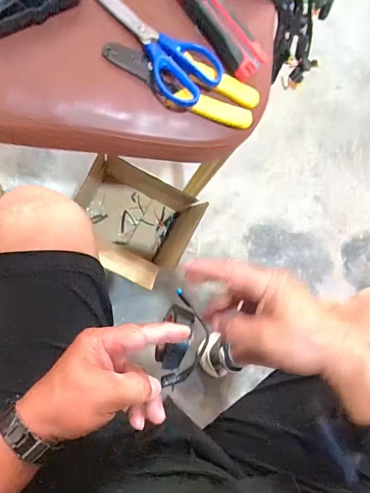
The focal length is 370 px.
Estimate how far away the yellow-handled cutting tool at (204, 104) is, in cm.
37.4
